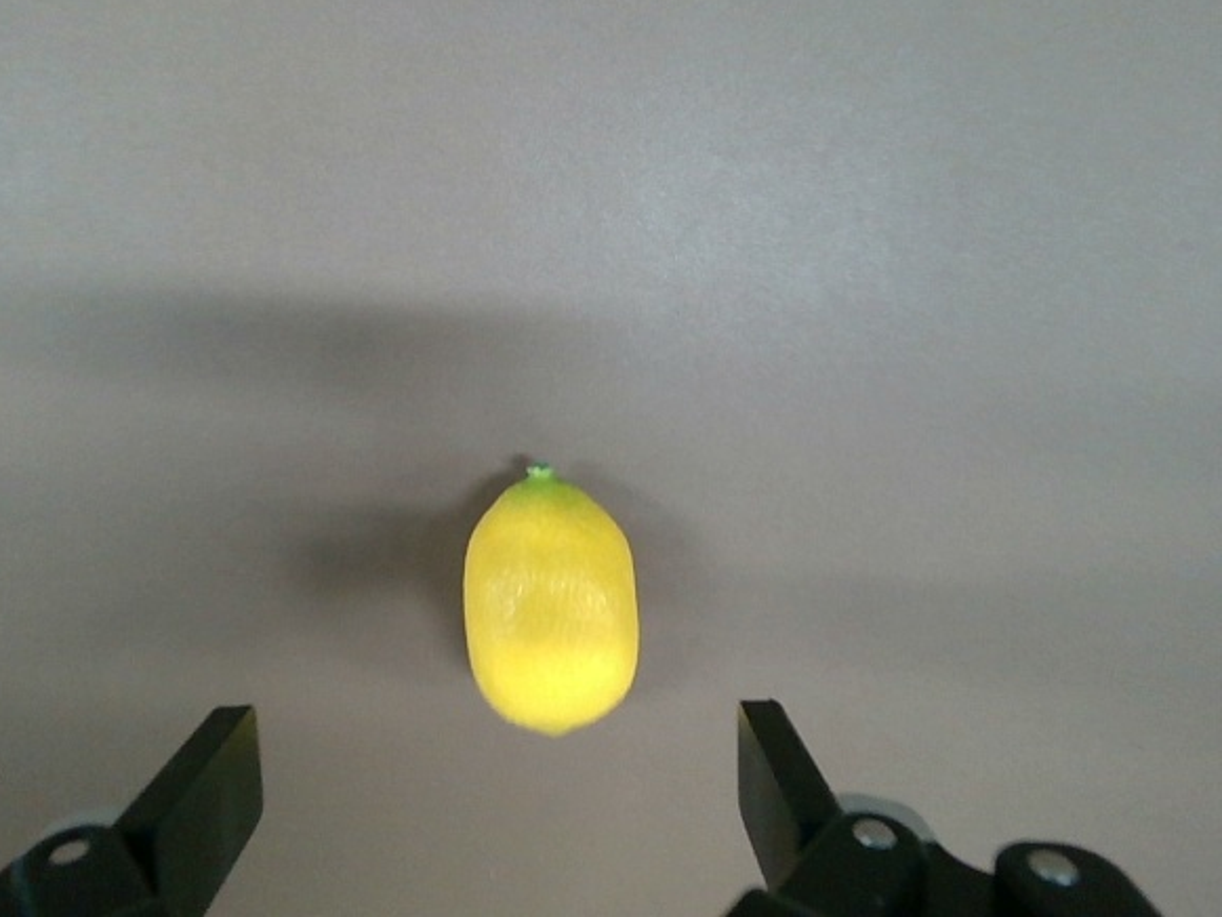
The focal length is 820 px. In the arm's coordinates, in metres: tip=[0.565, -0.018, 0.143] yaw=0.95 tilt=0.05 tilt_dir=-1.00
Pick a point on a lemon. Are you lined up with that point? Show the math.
Lemon: at (552, 596)
Going straight down, the gripper lands at: (520, 565)
Error right in the picture ≈ 0.009 m
Error up in the picture ≈ -0.008 m
Picture right, in the arm's axes = (cos(yaw), sin(yaw)) = (cos(0.95), sin(0.95)) = (0.582, 0.813)
Picture up, in the arm's axes = (-sin(yaw), cos(yaw)) = (-0.813, 0.582)
Move = error right × picture right + error up × picture up = 0.009 × (0.582, 0.813) + (-0.008) × (-0.813, 0.582) = (0.012, 0.003) m
Goal = tip + move = (0.565, -0.018) + (0.012, 0.003) = (0.577, -0.015) m
Distance to move = √(0.012² + 0.003²) = 0.012 m
Lined up (within 0.02 m)? 0.012 < 0.02, so yes
